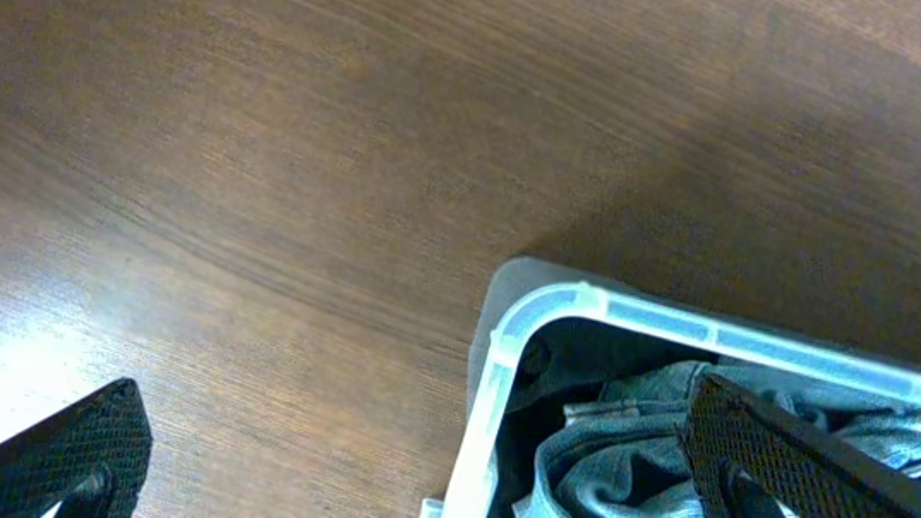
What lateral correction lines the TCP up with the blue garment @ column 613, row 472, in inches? 2.7 inches right
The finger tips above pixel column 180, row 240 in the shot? no
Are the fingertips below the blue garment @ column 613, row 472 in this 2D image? no
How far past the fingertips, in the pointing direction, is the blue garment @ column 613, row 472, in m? 0.066 meters
